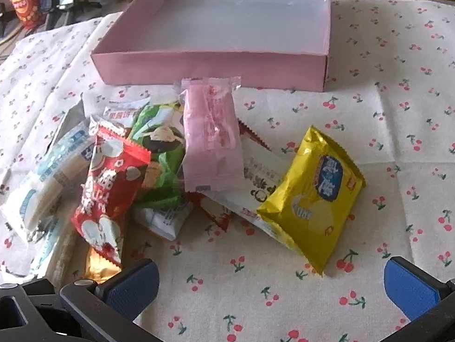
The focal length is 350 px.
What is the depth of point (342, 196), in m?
0.241
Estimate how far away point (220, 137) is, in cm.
22.7
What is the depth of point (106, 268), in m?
0.223
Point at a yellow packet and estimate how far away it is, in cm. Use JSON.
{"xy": [313, 199], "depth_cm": 22.6}
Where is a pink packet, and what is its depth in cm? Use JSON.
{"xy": [211, 136], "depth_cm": 22.7}
